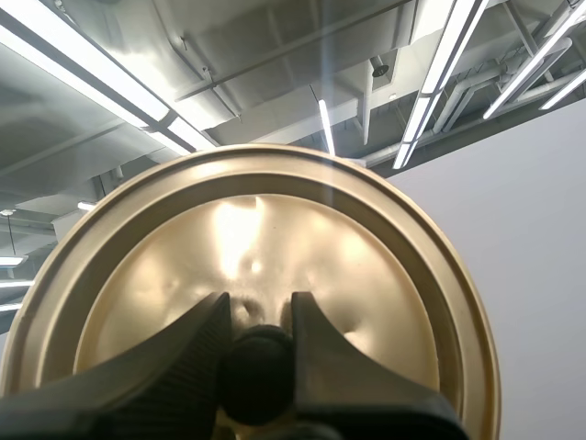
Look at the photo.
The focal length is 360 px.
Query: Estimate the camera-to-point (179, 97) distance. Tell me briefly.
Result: Looking through the camera, point (179, 97) is about 238 centimeters away.
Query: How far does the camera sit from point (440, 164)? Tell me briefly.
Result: The depth of point (440, 164) is 89 centimeters.
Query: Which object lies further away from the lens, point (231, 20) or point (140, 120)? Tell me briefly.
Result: For point (231, 20) versus point (140, 120), the deeper object is point (231, 20).
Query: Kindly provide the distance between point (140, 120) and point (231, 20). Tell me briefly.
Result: Point (140, 120) and point (231, 20) sit about 91 centimeters from each other.
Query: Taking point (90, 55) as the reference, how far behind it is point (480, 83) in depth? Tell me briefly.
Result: The distance from the camera to point (480, 83) exceeds that to point (90, 55) by 218 centimeters.
